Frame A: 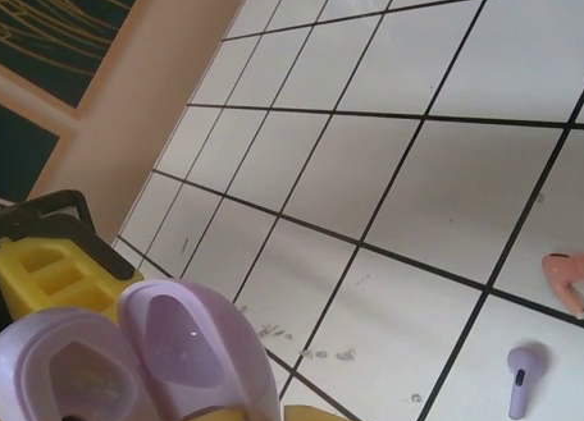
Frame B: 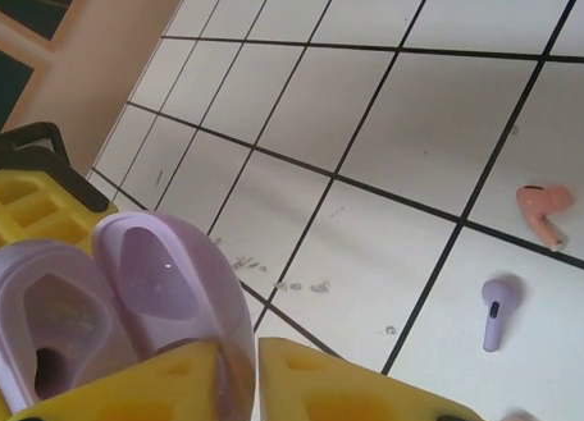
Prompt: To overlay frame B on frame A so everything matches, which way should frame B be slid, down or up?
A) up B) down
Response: B

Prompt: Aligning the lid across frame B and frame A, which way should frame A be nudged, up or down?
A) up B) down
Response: A

